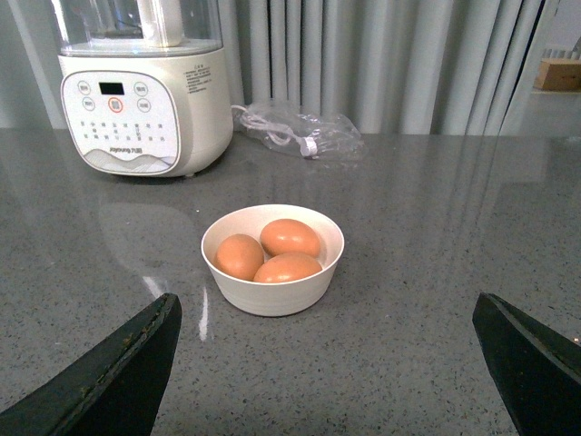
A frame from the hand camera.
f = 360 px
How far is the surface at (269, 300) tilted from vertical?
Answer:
16°.
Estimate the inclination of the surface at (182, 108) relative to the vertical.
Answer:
1°.
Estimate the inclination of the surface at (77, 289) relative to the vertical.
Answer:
90°.
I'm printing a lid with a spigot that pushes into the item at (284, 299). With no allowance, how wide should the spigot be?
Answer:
11.0 cm.
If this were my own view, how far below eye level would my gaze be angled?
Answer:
29°.
